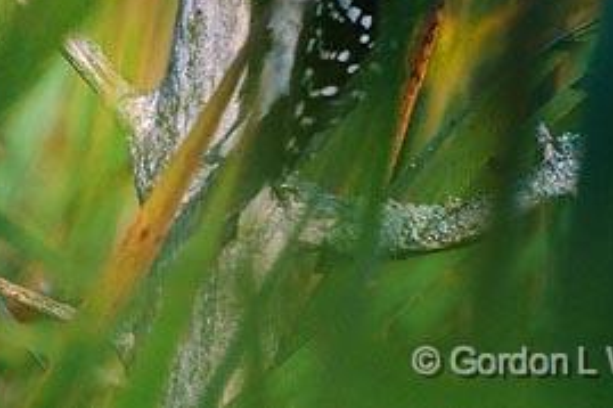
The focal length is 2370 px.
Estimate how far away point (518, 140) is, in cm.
73.8
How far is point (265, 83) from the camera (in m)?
0.984
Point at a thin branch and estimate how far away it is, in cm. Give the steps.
Location: (431, 215)
Endpoints: (265, 229), (577, 181)
Size in the image = √((577 − 265)² + (229 − 181)²) = 316 px
Real size ≈ 11.7 cm
Distance from the camera = focal length × real size / size in the image = 2370 × 11.7 / 316 = 87.8 cm
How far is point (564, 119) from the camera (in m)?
0.900
